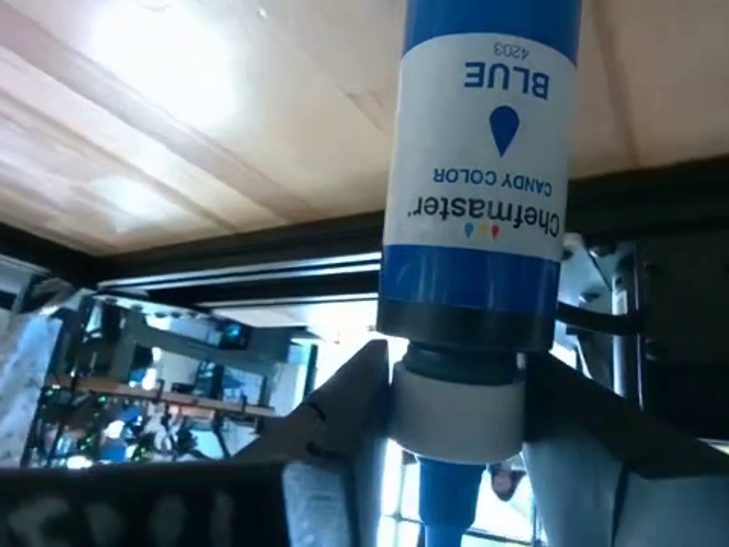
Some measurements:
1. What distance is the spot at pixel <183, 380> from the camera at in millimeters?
2905
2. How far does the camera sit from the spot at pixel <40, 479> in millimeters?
36
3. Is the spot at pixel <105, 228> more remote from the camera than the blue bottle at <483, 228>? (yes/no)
Yes
